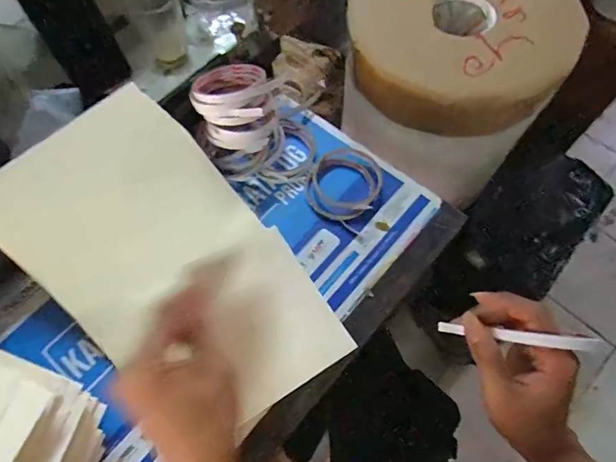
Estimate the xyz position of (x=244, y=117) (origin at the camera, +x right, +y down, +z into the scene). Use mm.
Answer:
(-71, -126, 470)

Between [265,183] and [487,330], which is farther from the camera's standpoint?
[265,183]

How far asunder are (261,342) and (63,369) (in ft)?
0.678

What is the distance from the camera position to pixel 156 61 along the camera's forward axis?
0.599m

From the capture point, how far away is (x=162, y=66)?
0.606 metres

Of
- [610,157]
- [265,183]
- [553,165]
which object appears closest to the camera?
[265,183]

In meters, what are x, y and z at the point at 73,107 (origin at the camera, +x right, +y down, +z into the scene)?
(-0.287, -0.150, 0.507)

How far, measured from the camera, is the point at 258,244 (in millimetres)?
464

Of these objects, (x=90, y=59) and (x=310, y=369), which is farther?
(x=90, y=59)

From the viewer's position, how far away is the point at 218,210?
1.517 feet

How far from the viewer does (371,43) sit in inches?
24.06

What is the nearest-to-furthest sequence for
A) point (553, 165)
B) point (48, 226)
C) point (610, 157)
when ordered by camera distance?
point (48, 226) < point (553, 165) < point (610, 157)

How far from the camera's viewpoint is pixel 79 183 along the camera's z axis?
16.54 inches

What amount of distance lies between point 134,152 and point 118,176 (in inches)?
1.25

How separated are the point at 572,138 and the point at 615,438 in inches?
41.53

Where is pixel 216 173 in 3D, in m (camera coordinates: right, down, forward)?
(-0.105, -0.065, 0.475)

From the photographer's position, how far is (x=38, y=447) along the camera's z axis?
31.2 cm

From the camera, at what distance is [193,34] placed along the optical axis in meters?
0.647

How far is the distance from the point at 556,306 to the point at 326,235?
3.674 feet

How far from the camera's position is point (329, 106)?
1.070m

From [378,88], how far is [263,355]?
0.371 meters

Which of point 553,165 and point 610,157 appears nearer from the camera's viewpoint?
point 553,165

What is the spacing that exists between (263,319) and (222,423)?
19.9 centimetres
